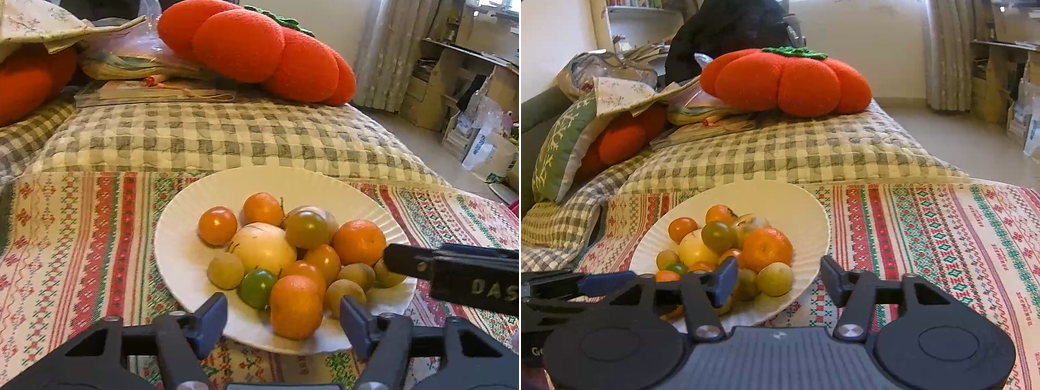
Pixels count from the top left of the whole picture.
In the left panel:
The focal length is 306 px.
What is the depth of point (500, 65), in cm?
128.7
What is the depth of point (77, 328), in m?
0.19
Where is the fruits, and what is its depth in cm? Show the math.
Pixel: (289, 261)
Edge pixels: (241, 228), (281, 270)
Size in pixels = √((281 − 241)² + (270 − 228)²) = 58 px
Real size ≈ 4.5 cm
Distance = focal length × real size ÷ size in pixels = 306 × 4.5 ÷ 58 = 23.7 cm
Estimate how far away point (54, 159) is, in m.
0.25
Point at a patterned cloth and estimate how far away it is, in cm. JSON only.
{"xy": [68, 237], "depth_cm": 25.2}
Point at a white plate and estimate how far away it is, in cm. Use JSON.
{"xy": [178, 245], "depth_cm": 22.9}
